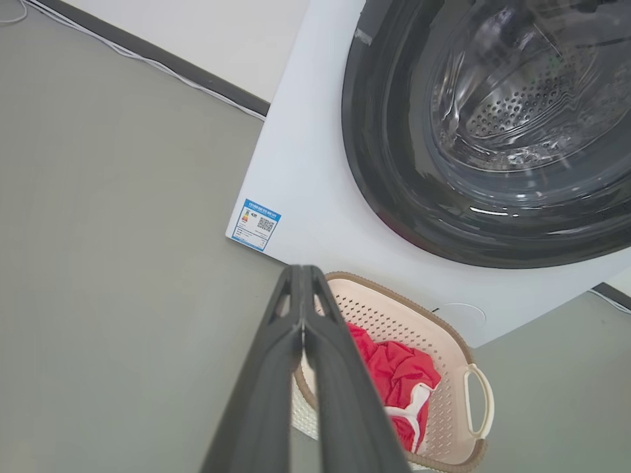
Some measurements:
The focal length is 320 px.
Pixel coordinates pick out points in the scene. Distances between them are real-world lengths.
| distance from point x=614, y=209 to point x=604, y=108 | 5.4 in |
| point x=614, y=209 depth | 17.3 in |
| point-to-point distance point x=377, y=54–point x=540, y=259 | 15.4 in |
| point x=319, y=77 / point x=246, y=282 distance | 15.0 in |
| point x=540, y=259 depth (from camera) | 19.6 in |
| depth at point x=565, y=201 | 18.3 in |
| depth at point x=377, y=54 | 14.4 in |
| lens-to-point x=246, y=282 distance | 24.0 in |
